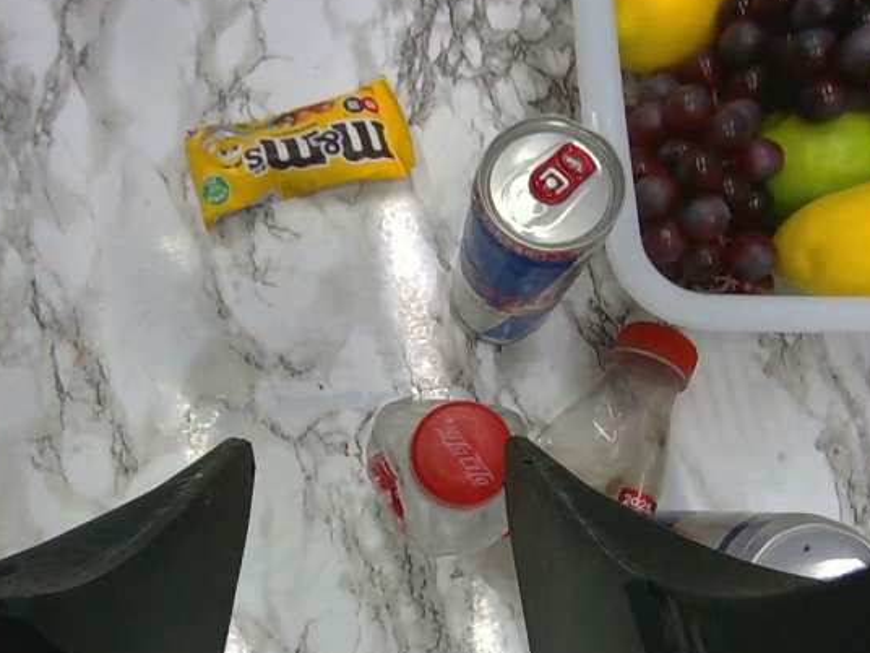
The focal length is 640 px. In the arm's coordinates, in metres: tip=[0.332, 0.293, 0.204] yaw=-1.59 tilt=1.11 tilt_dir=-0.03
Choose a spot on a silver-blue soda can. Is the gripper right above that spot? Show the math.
Silver-blue soda can: at (534, 220)
Where the gripper would land: (380, 481)
Gap right in the image ≈ 0.053 m
Gap up in the image ≈ 0.084 m
Image right, in the arm's axes = (cos(yaw), sin(yaw)) = (cos(-1.59), sin(-1.59)) = (-0.019, -1.000)
Image up, in the arm's axes = (-sin(yaw), cos(yaw)) = (1.000, -0.019)
Move = gap right · image right + gap up · image up = 0.053 · (-0.019, -1.000) + 0.084 · (1.000, -0.019) = (0.083, -0.055) m
Goal = tip + move = (0.332, 0.293) + (0.083, -0.055) = (0.415, 0.238) m
Length of the move = √(0.083² + (-0.055)²) = 0.100 m
Lined up (within 0.02 m)? 0.100 ≥ 0.02, so no
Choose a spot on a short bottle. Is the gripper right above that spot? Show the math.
Short bottle: at (429, 533)
Where the gripper would land: (380, 481)
Gap right in the image ≈ 0.016 m
Gap up in the image ≈ -0.019 m
Image right, in the arm's axes = (cos(yaw), sin(yaw)) = (cos(-1.59), sin(-1.59)) = (-0.019, -1.000)
Image up, in the arm's axes = (-sin(yaw), cos(yaw)) = (1.000, -0.019)
Move = gap right · image right + gap up · image up = 0.016 · (-0.019, -1.000) + (-0.019) · (1.000, -0.019) = (-0.019, -0.016) m
Goal = tip + move = (0.332, 0.293) + (-0.019, -0.016) = (0.313, 0.277) m
Length of the move = √((-0.019)² + (-0.016)²) = 0.025 m
Lined up (within 0.02 m)? 0.025 ≥ 0.02, so no
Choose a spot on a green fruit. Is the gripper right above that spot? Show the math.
Green fruit: at (836, 147)
Where the gripper would land: (380, 481)
Gap right in the image ≈ 0.205 m
Gap up in the image ≈ 0.146 m
Image right, in the arm's axes = (cos(yaw), sin(yaw)) = (cos(-1.59), sin(-1.59)) = (-0.019, -1.000)
Image up, in the arm's axes = (-sin(yaw), cos(yaw)) = (1.000, -0.019)
Move = gap right · image right + gap up · image up = 0.205 · (-0.019, -1.000) + 0.146 · (1.000, -0.019) = (0.142, -0.208) m
Goal = tip + move = (0.332, 0.293) + (0.142, -0.208) = (0.474, 0.085) m
Length of the move = √(0.142² + (-0.208)²) = 0.252 m
Lined up (within 0.02 m)? 0.252 ≥ 0.02, so no
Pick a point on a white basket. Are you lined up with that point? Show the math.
White basket: at (721, 311)
Where the gripper would land: (380, 481)
Gap right in the image ≈ 0.129 m
Gap up in the image ≈ 0.060 m
Image right, in the arm's axes = (cos(yaw), sin(yaw)) = (cos(-1.59), sin(-1.59)) = (-0.019, -1.000)
Image up, in the arm's axes = (-sin(yaw), cos(yaw)) = (1.000, -0.019)
Move = gap right · image right + gap up · image up = 0.129 · (-0.019, -1.000) + 0.060 · (1.000, -0.019) = (0.058, -0.130) m
Goal = tip + move = (0.332, 0.293) + (0.058, -0.130) = (0.390, 0.163) m
Length of the move = √(0.058² + (-0.130)²) = 0.142 m
Lined up (within 0.02 m)? 0.142 ≥ 0.02, so no
